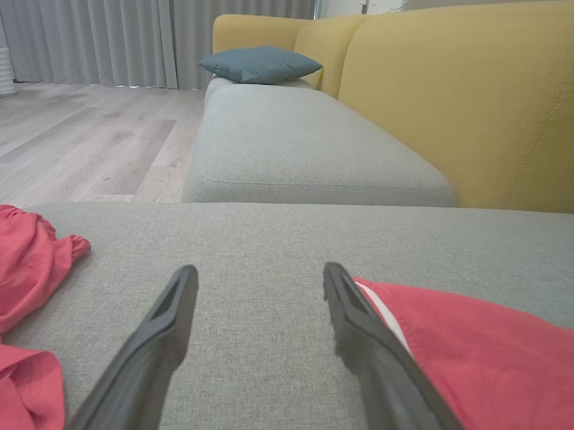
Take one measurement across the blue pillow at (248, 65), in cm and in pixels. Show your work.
True size ≈ 65.1 cm
Opposite edges: (199, 65), (321, 65)
Size in the image = 321 - 199 = 122 px
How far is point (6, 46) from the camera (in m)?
3.04
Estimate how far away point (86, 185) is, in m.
1.29
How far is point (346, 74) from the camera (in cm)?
141.4
